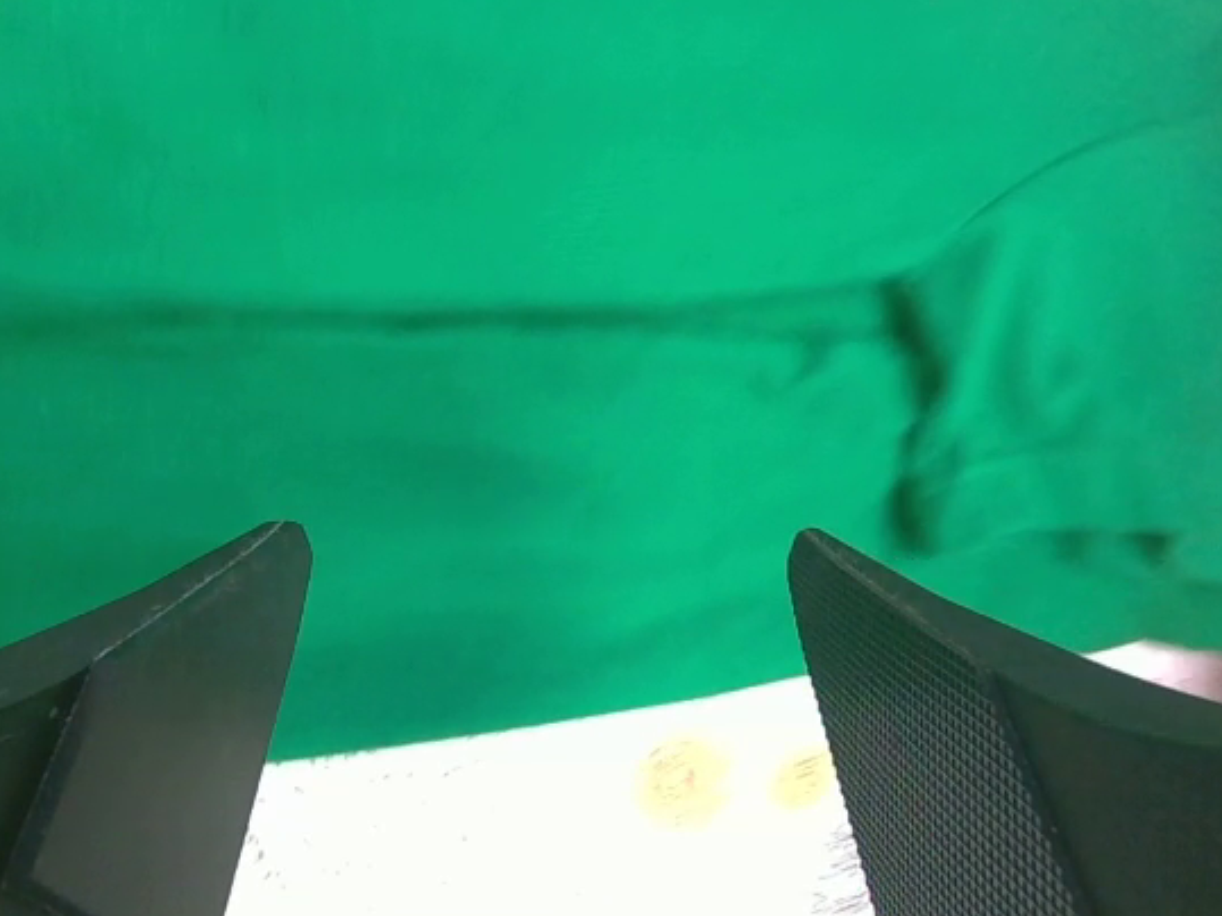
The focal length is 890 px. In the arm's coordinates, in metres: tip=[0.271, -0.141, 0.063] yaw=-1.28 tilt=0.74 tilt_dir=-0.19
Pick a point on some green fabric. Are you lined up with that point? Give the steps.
Green fabric: at (558, 246)
Where the gripper would land, going straight down: (459, 480)
Gap right in the picture ≈ 0.021 m
Gap up in the picture ≈ 0.049 m
Picture right, in the arm's axes = (cos(yaw), sin(yaw)) = (cos(-1.28), sin(-1.28)) = (0.287, -0.958)
Picture up, in the arm's axes = (-sin(yaw), cos(yaw)) = (0.958, 0.287)
Move = gap right × picture right + gap up × picture up = 0.021 × (0.287, -0.958) + 0.049 × (0.958, 0.287) = (0.053, -0.006) m
New position = tip + move = (0.271, -0.141) + (0.053, -0.006) = (0.324, -0.147) m
Length of the move = √(0.053² + (-0.006)²) = 0.053 m
Lined up (within 0.02 m)? 0.053 ≥ 0.02, so no
